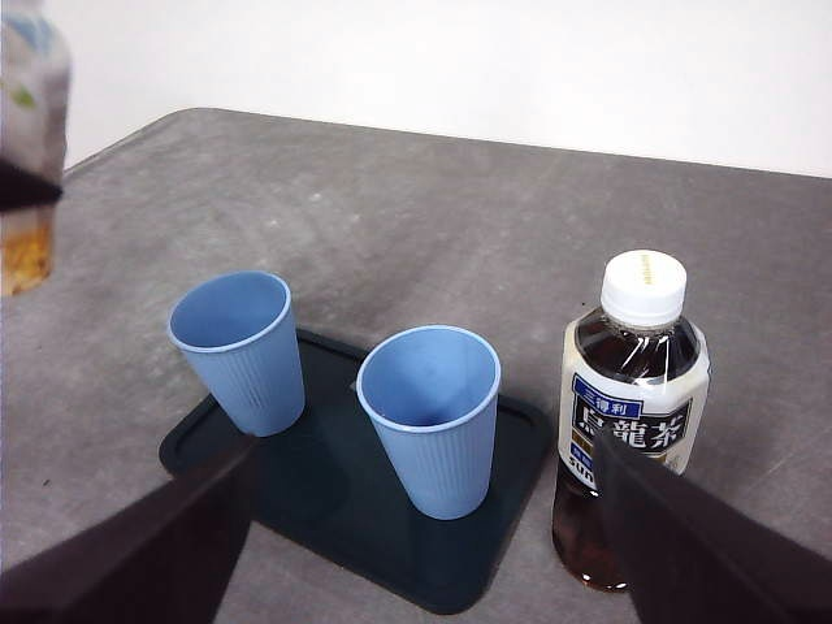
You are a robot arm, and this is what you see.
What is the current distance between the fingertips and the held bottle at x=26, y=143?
194 millimeters
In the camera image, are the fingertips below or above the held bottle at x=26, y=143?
below
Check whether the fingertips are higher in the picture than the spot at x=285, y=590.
yes
